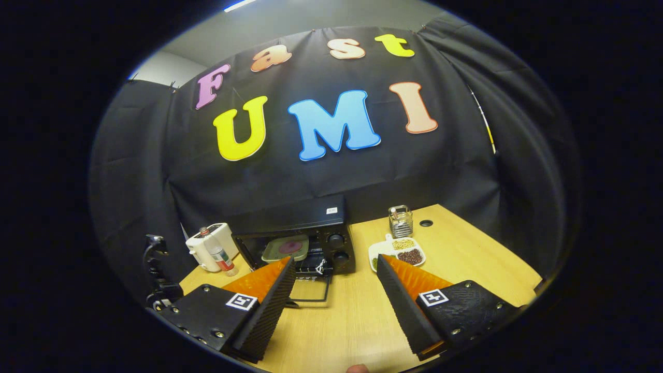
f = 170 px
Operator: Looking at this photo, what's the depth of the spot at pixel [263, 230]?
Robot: 40cm.
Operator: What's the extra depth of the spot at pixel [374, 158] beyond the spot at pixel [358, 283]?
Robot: 27cm.
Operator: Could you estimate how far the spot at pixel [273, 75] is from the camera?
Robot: 58cm.
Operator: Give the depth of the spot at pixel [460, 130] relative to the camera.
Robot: 58cm.
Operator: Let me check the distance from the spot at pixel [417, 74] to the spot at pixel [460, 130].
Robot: 38cm.
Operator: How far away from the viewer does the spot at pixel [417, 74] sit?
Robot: 55cm.
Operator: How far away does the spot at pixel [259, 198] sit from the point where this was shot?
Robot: 69cm.
